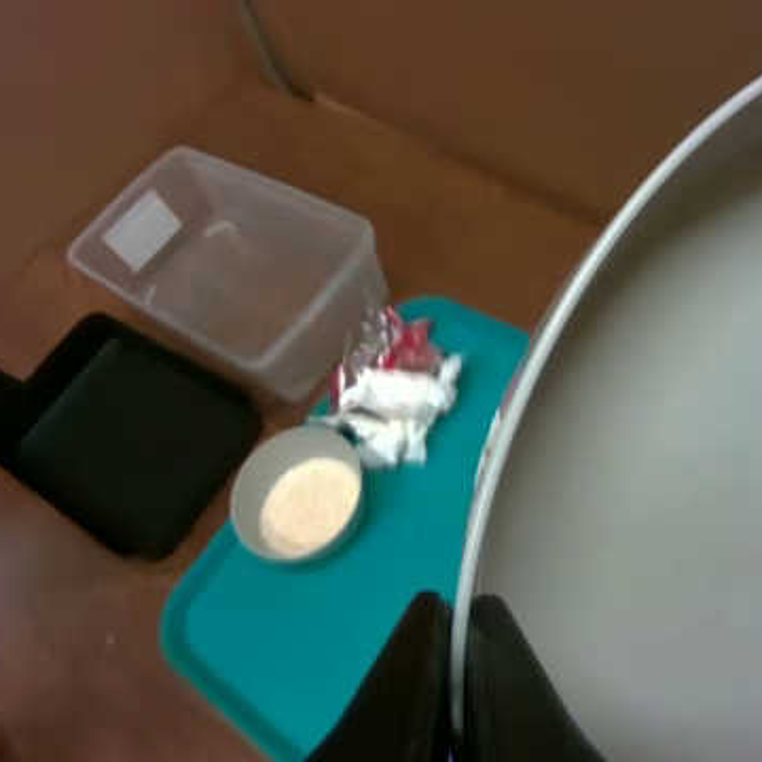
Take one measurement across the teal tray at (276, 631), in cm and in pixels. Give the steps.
Actual size ~ 41.6 cm
Edges: (219, 709), (521, 333)
Size in pixels = sqrt((521 - 219)**2 + (709 - 333)**2) = 482 px
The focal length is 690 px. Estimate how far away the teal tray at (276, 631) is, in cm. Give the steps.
Depth = focal length * actual size / size in pixels = 690 * 41.6 / 482 = 59.6 cm
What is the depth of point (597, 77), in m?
0.591
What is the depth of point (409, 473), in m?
0.624
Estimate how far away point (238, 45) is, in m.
1.004
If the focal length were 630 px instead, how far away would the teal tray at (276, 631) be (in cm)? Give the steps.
Depth = focal length * actual size / size in pixels = 630 * 41.6 / 482 = 54.4 cm
